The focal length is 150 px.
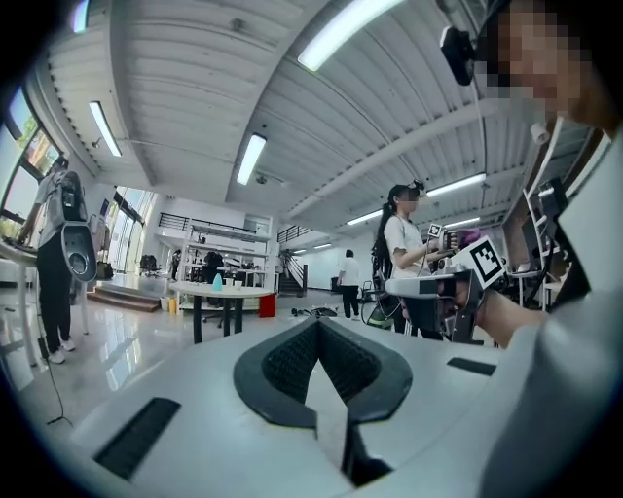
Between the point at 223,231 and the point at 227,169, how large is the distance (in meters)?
1.449

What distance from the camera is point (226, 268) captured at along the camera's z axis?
2.859 m

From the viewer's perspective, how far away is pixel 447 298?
15.8 centimetres

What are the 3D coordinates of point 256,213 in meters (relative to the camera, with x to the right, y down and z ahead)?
(-1.660, -0.996, 4.024)

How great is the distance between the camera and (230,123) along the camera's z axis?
1539 millimetres

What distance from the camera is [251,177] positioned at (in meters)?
2.860

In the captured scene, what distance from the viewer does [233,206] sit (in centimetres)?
367.9

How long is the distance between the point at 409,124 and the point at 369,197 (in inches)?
81.87

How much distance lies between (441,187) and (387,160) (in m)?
1.356

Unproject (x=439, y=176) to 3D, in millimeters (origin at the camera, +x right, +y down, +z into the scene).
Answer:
(2610, -1488, 2320)

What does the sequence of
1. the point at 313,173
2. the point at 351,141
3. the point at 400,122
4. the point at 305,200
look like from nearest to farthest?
1. the point at 400,122
2. the point at 351,141
3. the point at 313,173
4. the point at 305,200

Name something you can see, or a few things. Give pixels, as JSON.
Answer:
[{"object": "table", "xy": [223, 291]}]

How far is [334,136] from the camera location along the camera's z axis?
1.886 metres

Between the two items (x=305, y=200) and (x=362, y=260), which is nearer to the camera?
(x=305, y=200)

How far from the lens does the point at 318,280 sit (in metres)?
6.587

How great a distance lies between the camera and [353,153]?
2178mm

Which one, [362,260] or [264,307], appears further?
[362,260]

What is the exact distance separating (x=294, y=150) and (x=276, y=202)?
1.959m
